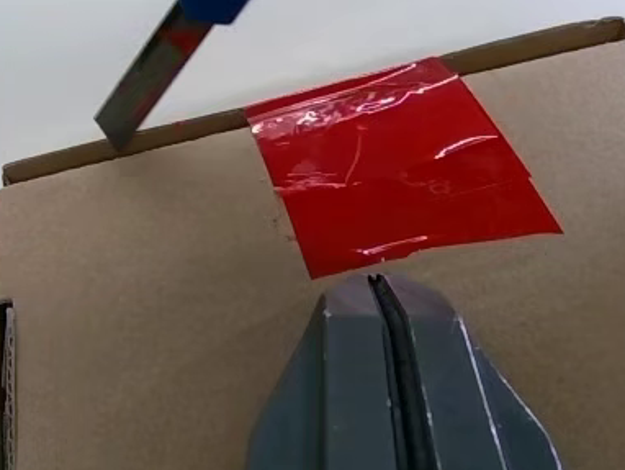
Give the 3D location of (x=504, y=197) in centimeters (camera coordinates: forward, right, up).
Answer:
(11.8, 3.6, 0.7)

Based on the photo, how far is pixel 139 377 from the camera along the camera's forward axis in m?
0.10

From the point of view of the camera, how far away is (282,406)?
0.215 feet

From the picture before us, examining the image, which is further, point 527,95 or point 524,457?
point 527,95

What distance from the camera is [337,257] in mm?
114

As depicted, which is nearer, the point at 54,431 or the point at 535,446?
the point at 535,446

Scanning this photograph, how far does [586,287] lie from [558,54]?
62 mm

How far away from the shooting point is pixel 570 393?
3.68 inches

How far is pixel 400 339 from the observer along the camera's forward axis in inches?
2.88

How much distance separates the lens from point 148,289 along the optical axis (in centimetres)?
11.3

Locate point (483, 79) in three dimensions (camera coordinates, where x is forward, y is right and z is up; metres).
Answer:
(0.139, 0.037, 0.034)

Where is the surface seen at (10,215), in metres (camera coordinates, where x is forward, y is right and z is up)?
(0.130, -0.061, 0.004)

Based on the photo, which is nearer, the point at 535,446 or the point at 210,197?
the point at 535,446

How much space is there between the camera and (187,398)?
98 millimetres

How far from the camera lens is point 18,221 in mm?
129

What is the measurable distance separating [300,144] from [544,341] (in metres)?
0.06

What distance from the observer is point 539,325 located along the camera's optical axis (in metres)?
0.10

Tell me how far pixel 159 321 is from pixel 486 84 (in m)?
0.09

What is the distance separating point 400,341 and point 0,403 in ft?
0.23

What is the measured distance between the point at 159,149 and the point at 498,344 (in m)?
0.08

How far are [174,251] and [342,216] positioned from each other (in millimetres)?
32

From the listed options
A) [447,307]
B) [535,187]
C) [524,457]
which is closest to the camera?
[524,457]

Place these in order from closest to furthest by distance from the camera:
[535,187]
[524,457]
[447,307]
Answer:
[524,457]
[447,307]
[535,187]
